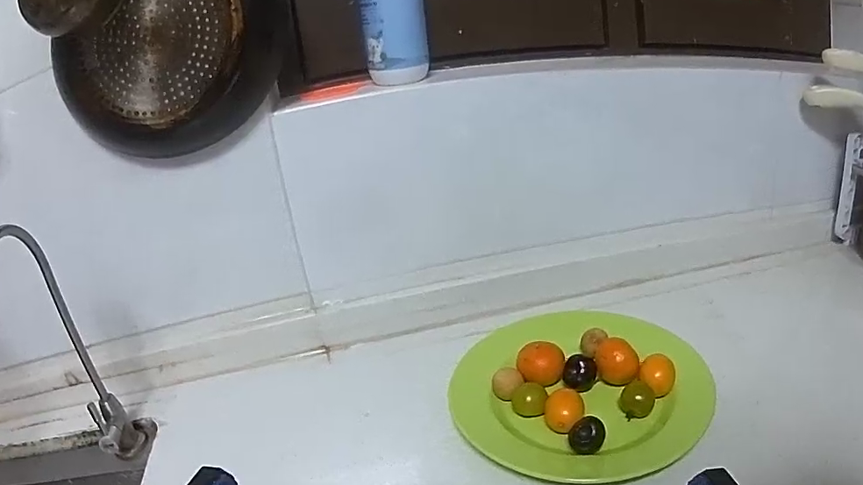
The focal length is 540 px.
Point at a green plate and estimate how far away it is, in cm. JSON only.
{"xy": [687, 424], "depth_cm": 37.8}
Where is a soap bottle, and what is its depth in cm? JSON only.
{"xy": [392, 3], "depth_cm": 41.8}
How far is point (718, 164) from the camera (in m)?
0.569
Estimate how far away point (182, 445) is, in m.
0.436
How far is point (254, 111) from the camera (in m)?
0.425
